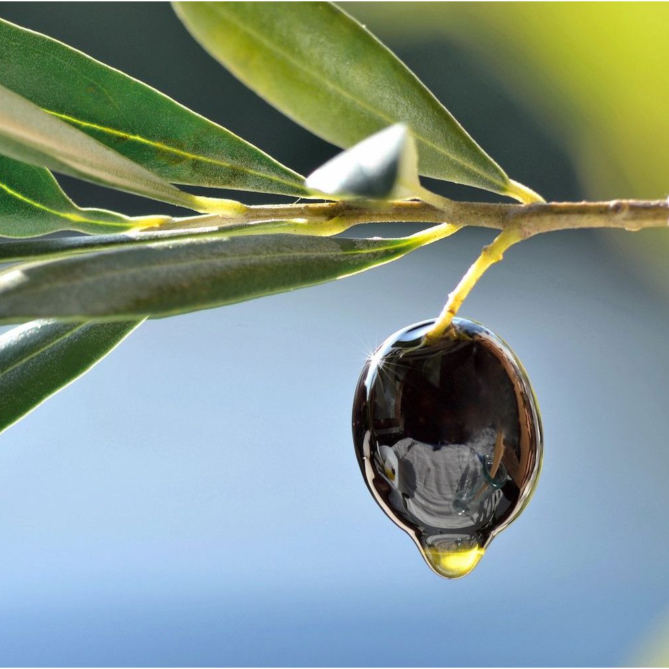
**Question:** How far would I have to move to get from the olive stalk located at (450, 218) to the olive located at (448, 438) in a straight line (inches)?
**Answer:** about 0.9 in

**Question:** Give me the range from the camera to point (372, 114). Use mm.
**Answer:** about 132 mm

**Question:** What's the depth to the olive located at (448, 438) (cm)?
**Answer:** about 14.0 cm

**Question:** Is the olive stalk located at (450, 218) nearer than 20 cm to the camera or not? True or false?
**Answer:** true

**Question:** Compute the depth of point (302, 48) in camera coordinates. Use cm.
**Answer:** about 12.6 cm

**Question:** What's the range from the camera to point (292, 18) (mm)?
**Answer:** about 125 mm

